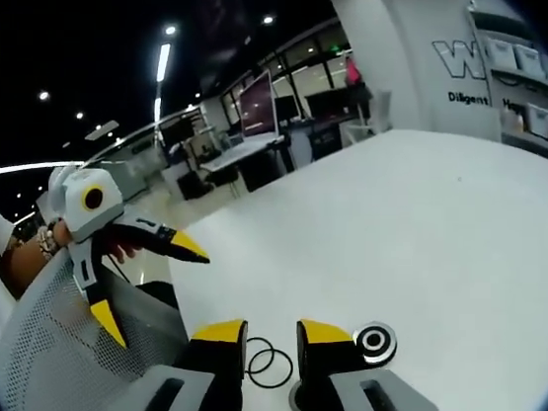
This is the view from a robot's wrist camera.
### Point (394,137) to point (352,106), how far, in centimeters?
Somewhere around 169.3 centimeters.

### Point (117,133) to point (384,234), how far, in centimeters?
Somewhere around 584.5 centimeters.

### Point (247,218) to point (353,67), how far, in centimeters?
Somewhere around 232.6 centimeters.

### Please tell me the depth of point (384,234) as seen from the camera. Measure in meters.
Looks like 0.282 meters.

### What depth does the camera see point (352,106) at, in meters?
It's roughly 2.169 meters from the lens.

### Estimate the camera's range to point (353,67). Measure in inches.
I'd estimate 73.2 inches.

